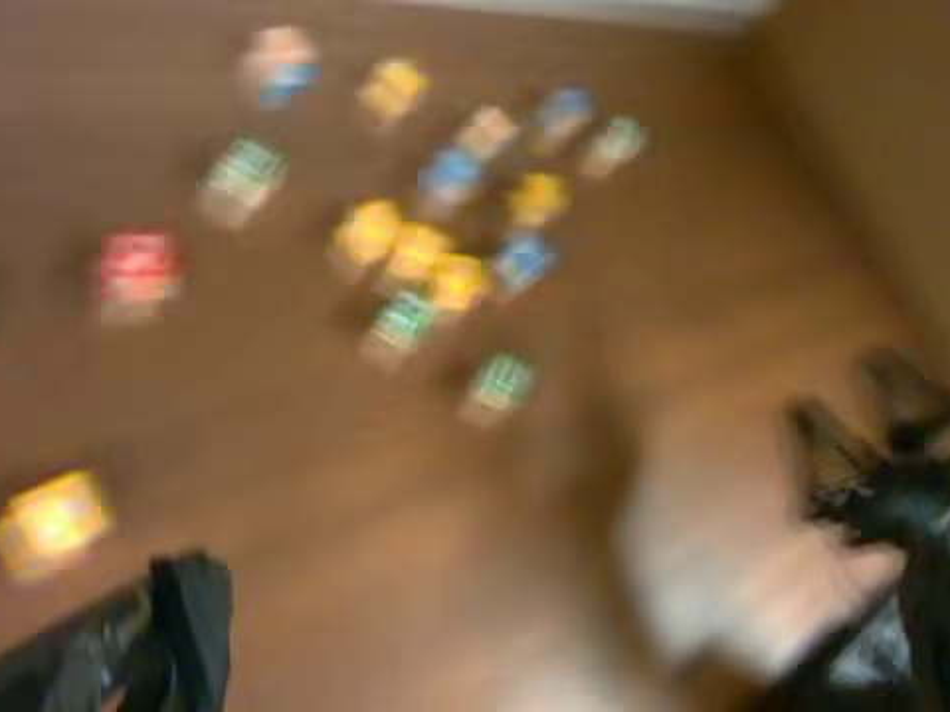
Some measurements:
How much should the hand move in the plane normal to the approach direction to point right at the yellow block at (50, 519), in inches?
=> 10.5 inches to the left, 6.2 inches down
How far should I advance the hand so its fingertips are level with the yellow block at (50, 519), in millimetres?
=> ~198 millimetres
